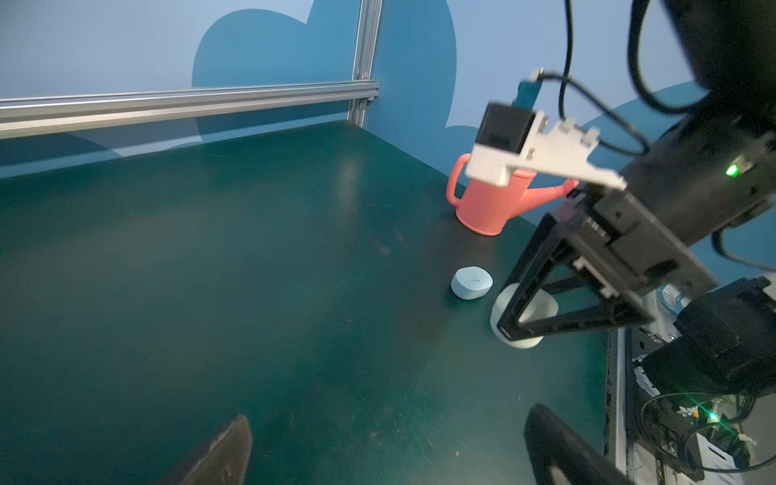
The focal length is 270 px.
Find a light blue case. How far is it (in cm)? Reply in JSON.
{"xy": [471, 282], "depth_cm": 36.2}
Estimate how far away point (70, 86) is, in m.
0.349
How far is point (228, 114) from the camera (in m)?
0.486
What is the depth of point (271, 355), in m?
0.259
